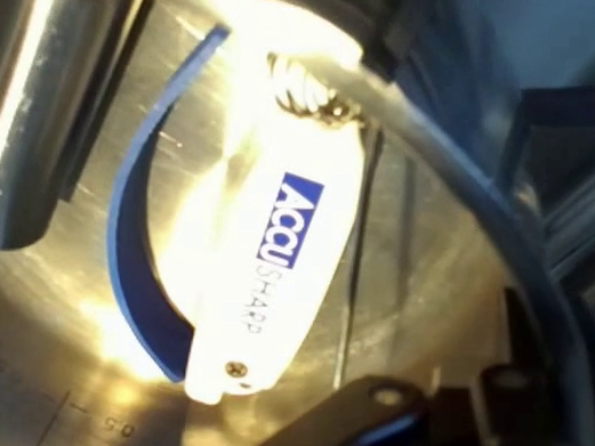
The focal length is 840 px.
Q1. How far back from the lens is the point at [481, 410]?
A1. Approximately 11.6cm.

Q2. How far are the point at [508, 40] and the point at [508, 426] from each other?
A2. Roughly 21.3cm.

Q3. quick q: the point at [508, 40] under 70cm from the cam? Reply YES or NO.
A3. YES

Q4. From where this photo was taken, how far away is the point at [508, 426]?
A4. Somewhere near 10.6cm.

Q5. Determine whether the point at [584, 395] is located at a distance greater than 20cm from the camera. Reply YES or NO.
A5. NO

